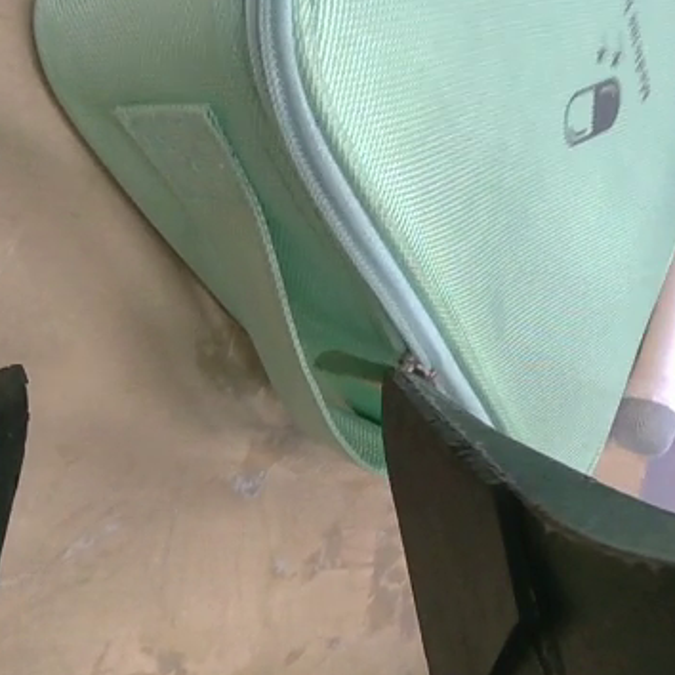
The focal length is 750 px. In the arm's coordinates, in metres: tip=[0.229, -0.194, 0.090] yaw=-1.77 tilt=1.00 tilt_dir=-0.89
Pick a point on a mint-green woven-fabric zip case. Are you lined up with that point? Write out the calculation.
Mint-green woven-fabric zip case: at (376, 46)
Spot straight below the gripper: (2, 323)
Gap right in the picture ≈ 0.039 m
Gap up in the picture ≈ 0.069 m
Picture right, in the arm's axes = (cos(yaw), sin(yaw)) = (cos(-1.77), sin(-1.77)) = (-0.198, -0.980)
Picture up, in the arm's axes = (-sin(yaw), cos(yaw)) = (0.980, -0.198)
Move = gap right × picture right + gap up × picture up = 0.039 × (-0.198, -0.980) + 0.069 × (0.980, -0.198) = (0.060, -0.052) m
Goal = tip + move = (0.229, -0.194) + (0.060, -0.052) = (0.289, -0.246) m
Length of the move = √(0.060² + (-0.052)²) = 0.079 m
Lined up (within 0.02 m)? 0.079 ≥ 0.02, so no
